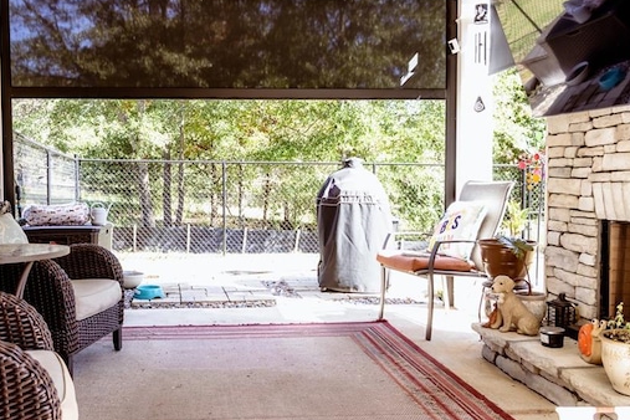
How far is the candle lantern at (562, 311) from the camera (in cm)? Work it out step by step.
Opposite edges: (563, 293), (563, 328)
Physical span ≈ 17.6 cm
Span in pixels = 328 − 293 = 35 px
Focal length ≈ 620 px
Distance = focal length × physical span / span in pixels = 620 × 17.6 / 35 = 311.8 cm
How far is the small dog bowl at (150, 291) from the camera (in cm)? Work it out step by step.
Opposite edges: (133, 293), (164, 293)
Physical span ≈ 25.3 cm
Span in pixels = 164 − 133 = 31 px
Distance = focal length × physical span / span in pixels = 620 × 25.3 / 31 = 506.0 cm
